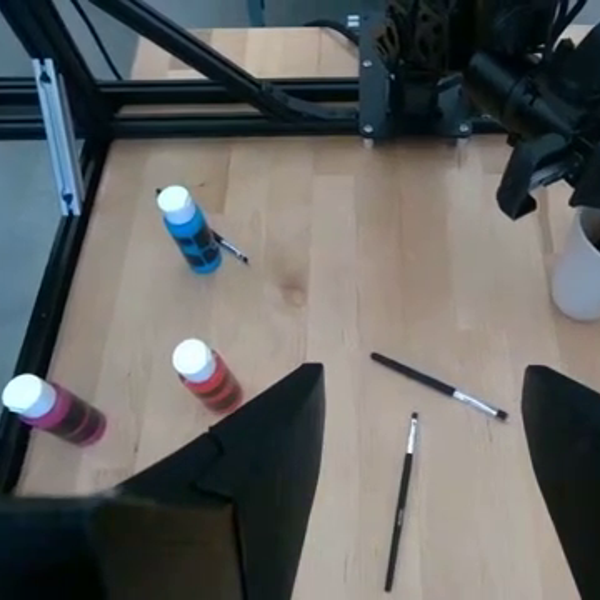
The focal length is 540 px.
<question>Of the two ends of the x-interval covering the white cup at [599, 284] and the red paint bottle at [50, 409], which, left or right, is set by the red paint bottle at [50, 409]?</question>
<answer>Left.</answer>
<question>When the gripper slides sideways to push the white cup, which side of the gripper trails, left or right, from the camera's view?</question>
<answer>Left.</answer>
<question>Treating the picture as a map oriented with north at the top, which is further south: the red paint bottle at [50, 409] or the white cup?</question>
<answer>The red paint bottle.</answer>
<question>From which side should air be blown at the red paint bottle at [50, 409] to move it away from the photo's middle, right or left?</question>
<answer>Right.</answer>
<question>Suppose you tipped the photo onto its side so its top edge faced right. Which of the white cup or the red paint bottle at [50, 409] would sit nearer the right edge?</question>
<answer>The white cup.</answer>
